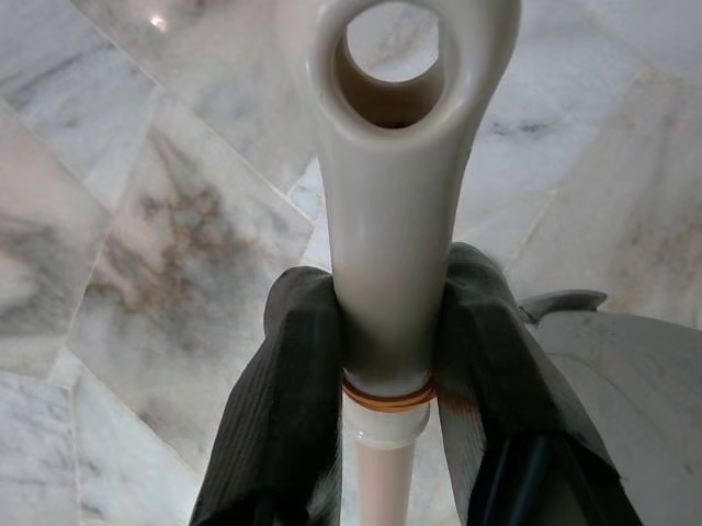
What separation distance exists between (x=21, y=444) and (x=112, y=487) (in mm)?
188

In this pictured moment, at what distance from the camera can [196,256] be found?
0.706 m

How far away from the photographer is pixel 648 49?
59.0cm

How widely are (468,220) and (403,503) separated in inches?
20.72

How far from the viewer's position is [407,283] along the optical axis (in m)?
0.075

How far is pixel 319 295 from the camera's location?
82 mm

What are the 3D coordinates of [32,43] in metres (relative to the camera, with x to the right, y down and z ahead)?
(-0.555, -0.380, 0.763)

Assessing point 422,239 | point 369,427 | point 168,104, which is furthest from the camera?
point 168,104

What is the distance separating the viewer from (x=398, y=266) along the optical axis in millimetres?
73

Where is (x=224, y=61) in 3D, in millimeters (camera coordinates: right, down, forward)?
(-209, -325, 713)

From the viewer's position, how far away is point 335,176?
6.7 centimetres

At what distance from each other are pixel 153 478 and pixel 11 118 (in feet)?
2.178

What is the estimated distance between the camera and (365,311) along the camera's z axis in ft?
0.261

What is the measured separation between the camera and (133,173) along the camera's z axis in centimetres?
72.0

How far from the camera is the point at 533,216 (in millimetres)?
617

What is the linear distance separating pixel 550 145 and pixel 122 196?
66.4cm

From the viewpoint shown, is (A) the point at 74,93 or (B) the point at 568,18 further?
(A) the point at 74,93

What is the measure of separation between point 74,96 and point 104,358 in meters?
0.448

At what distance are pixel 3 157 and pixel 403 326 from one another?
944 millimetres

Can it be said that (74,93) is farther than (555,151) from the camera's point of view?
Yes

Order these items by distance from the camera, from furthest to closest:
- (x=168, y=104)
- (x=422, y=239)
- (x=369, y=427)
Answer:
1. (x=168, y=104)
2. (x=369, y=427)
3. (x=422, y=239)

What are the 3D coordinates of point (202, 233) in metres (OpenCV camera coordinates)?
(-0.240, -0.046, 0.703)
